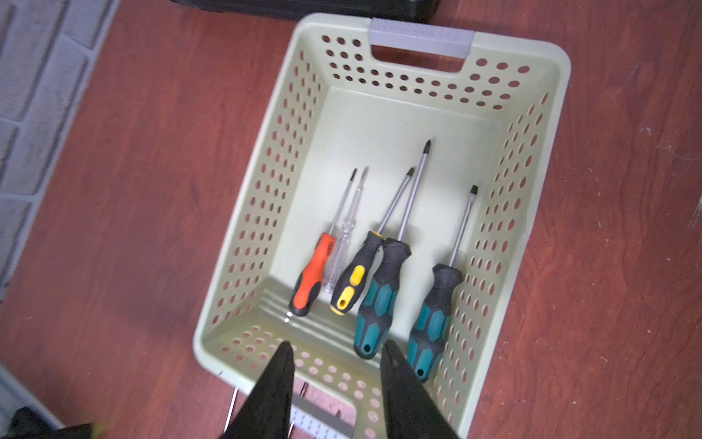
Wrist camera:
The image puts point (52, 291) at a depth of 35.9 centimetres.
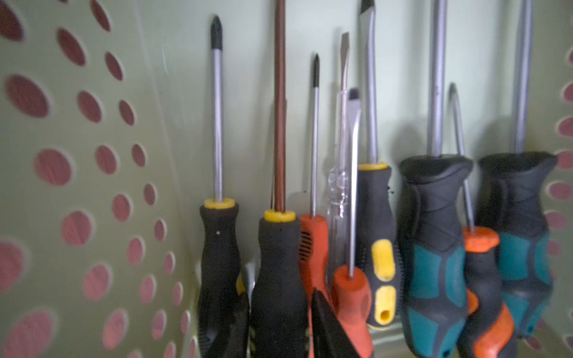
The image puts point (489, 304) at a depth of 9.9 centimetres.
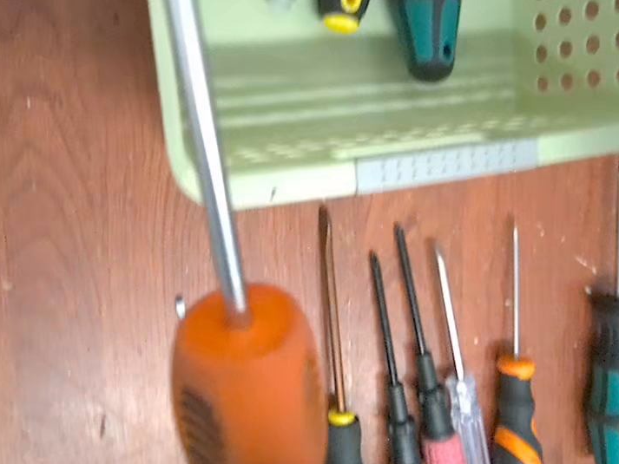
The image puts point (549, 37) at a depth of 29.2 centimetres.
